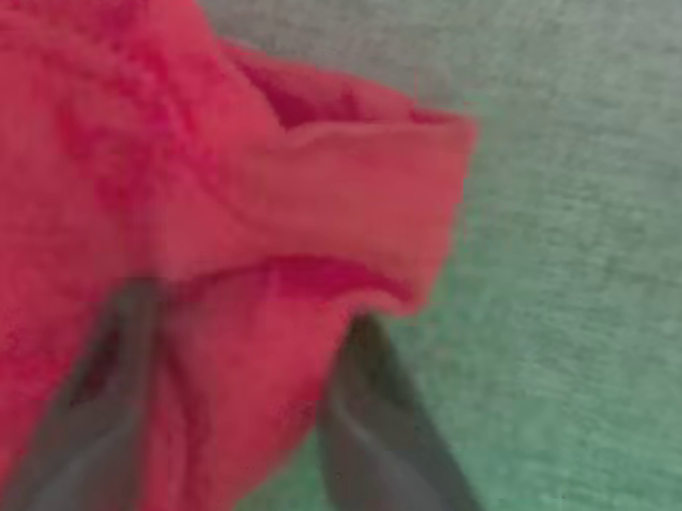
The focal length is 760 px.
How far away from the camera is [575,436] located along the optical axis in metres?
0.123

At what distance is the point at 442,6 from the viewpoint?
10.8cm

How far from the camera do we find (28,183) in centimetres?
10.5

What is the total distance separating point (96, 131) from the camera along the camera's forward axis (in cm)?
10.4

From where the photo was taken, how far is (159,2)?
0.102 metres

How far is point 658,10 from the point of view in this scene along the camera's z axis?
111 millimetres

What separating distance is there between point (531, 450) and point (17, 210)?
8.4 centimetres

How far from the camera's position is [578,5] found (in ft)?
0.361

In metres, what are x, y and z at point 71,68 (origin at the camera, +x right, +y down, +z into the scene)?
(-0.038, -0.026, 0.102)

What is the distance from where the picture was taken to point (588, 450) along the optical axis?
12.4 centimetres

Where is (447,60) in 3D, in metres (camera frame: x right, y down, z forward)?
(0.015, -0.028, 0.109)

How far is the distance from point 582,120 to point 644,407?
43 mm

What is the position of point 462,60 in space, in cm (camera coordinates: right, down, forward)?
(1.7, -2.8, 11.0)

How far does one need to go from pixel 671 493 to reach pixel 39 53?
0.114 meters

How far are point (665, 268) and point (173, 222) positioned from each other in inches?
2.80

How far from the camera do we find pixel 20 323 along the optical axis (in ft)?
0.354
